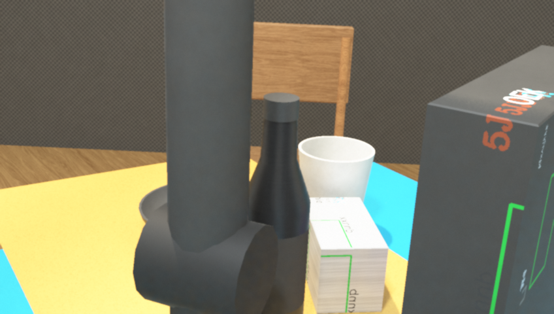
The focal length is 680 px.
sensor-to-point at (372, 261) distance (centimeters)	66
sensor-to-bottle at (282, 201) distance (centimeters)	57
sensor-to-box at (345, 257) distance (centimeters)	66
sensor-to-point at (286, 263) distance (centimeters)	58
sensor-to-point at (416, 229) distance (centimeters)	34
